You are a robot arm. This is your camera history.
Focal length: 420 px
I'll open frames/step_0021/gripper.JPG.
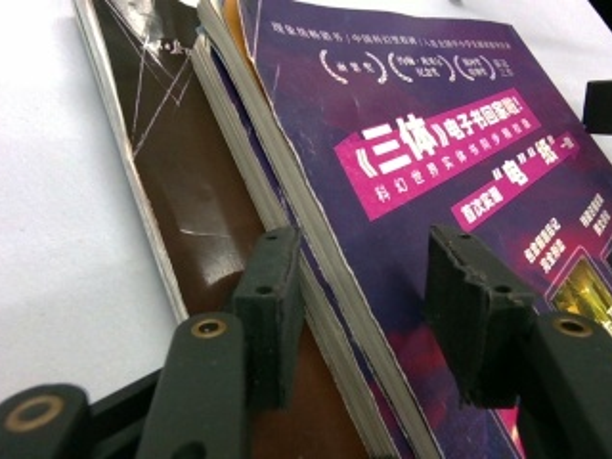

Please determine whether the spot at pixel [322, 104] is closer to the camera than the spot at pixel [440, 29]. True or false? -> true
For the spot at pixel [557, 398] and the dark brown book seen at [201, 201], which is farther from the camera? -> the dark brown book seen at [201, 201]
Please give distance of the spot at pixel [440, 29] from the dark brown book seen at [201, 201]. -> 15.1 cm
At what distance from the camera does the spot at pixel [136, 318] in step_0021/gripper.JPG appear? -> 9.7 cm
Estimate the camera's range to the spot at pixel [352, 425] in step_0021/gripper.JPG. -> 8.8 cm
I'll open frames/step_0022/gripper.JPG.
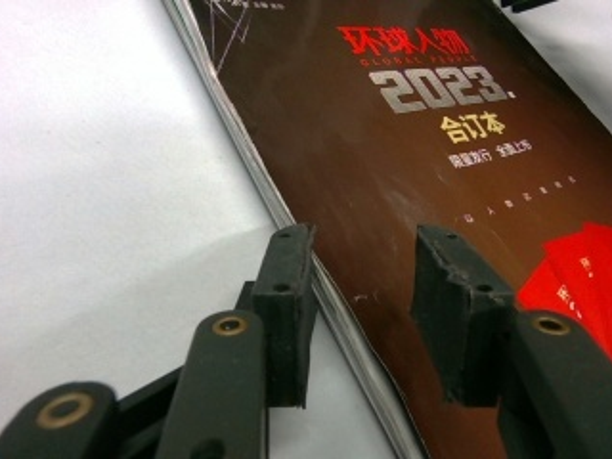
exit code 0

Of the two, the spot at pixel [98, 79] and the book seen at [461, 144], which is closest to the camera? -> the spot at pixel [98, 79]
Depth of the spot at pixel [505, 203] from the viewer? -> 15.7 cm
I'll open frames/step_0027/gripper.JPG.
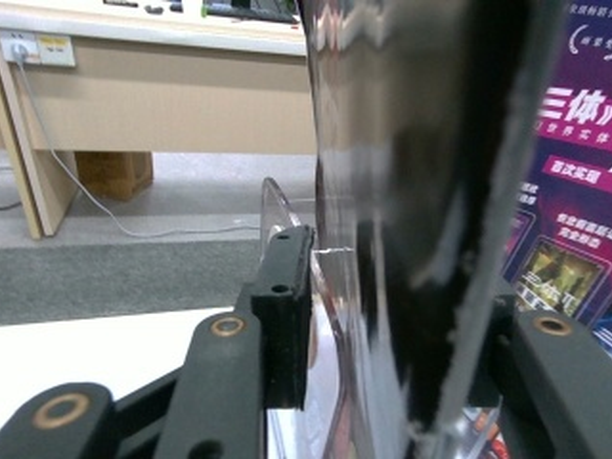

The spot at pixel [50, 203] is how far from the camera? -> 148.8 cm
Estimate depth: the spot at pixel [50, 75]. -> 123.6 cm
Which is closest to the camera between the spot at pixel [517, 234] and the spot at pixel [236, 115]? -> the spot at pixel [517, 234]
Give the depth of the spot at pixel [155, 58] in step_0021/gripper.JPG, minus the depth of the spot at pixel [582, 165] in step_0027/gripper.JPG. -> -9.4 cm
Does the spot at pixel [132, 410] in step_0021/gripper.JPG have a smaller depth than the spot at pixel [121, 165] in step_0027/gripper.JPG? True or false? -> true
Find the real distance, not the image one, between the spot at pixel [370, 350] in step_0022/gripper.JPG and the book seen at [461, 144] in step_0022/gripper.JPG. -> 10.5 cm
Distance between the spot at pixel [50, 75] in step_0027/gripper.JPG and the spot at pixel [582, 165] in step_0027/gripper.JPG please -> 141.8 cm
